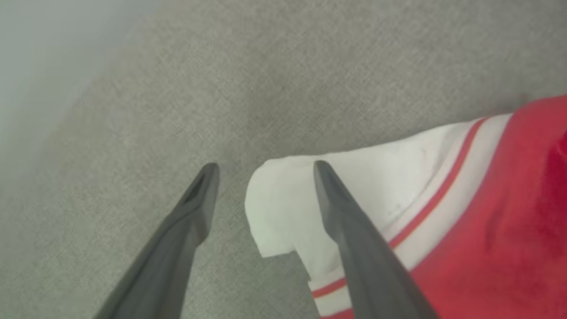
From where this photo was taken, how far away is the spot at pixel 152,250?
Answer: roughly 6.6 cm
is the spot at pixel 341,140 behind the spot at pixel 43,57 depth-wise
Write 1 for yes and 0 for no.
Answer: 0
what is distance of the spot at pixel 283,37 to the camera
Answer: roughly 15.1 cm
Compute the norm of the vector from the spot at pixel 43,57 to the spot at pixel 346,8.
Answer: roughly 34.0 cm
